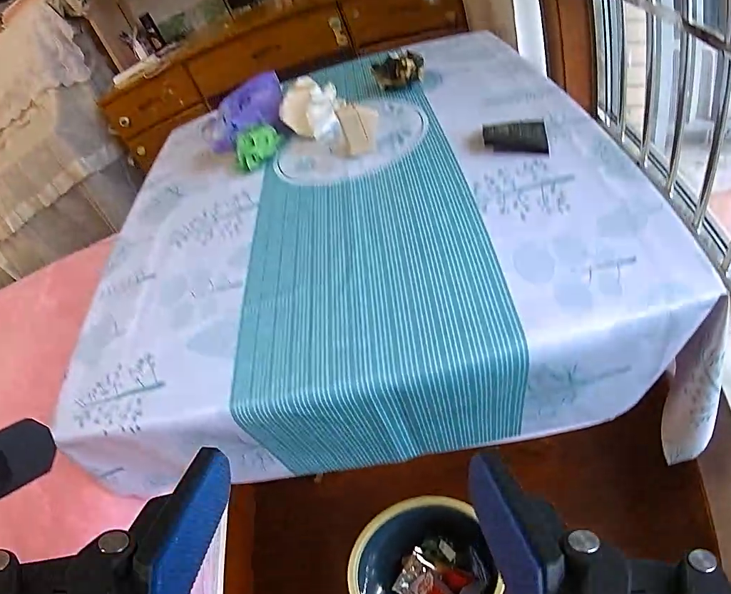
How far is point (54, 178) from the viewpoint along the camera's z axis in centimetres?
124.2

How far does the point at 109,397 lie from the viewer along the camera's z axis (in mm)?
379

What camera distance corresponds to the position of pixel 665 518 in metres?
0.67

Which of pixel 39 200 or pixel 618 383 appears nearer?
pixel 618 383

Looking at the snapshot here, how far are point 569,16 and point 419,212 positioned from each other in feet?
2.83

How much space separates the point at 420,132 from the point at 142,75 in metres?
1.13

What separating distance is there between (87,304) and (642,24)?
136.6 centimetres

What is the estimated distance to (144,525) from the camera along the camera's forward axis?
0.252 ft

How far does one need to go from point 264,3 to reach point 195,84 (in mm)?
480

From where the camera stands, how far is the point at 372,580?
636mm

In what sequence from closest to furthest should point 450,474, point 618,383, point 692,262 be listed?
point 692,262 → point 618,383 → point 450,474

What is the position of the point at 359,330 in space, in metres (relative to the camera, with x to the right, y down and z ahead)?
(-0.005, 0.026, 0.347)

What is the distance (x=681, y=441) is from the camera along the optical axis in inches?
14.56

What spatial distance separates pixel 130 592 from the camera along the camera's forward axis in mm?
60

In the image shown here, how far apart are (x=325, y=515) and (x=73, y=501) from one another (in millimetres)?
569

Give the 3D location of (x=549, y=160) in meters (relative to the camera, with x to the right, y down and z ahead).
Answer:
(0.193, -0.147, 0.420)

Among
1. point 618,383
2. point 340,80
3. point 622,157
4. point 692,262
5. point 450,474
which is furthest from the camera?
point 450,474

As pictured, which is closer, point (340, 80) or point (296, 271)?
point (296, 271)

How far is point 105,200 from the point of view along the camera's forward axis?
53.71 inches

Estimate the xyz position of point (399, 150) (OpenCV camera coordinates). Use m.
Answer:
(0.041, -0.173, 0.498)

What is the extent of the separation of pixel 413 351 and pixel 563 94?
0.43m

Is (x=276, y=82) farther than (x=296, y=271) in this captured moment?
Yes

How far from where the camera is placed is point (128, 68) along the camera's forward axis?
130.8 centimetres
